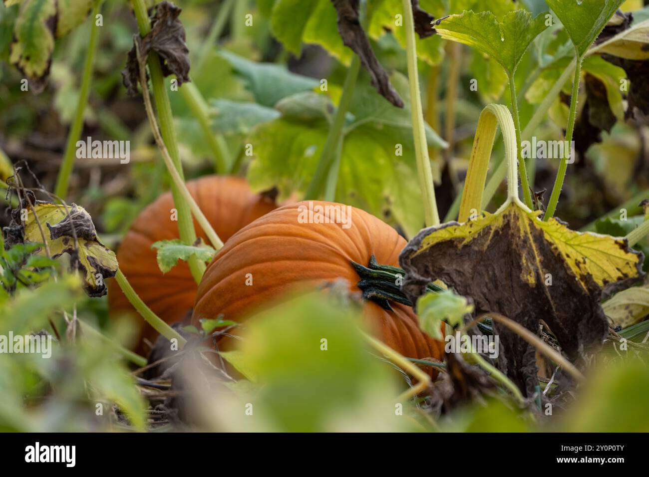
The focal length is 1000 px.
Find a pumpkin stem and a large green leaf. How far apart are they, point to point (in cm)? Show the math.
Pumpkin stem: at (383, 284), depth ≈ 103.9 cm
Large green leaf: at (359, 155), depth ≈ 148.1 cm
Offset across the image ≈ 16.9 cm
Depth offset = 148.1 - 103.9 = 44.2 cm
Straight-line distance = √(offset across the image² + depth offset²) = √(16.9² + 44.2²) = 47.3 cm
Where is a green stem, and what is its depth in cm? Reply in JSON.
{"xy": [170, 165], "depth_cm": 115.9}
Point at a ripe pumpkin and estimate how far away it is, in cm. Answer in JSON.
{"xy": [307, 266], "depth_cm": 104.2}
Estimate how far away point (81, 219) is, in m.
1.00
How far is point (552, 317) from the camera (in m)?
0.94
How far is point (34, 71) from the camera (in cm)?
122.0
